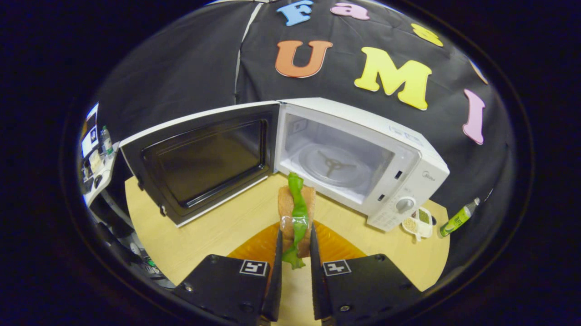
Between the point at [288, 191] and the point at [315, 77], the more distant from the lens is the point at [315, 77].
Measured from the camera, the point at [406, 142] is 0.21 m away.
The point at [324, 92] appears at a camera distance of 0.60 m.
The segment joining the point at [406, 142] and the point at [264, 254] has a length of 0.30 m.
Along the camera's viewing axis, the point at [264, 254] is 0.08 m out.
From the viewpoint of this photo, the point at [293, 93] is 0.66 m away.
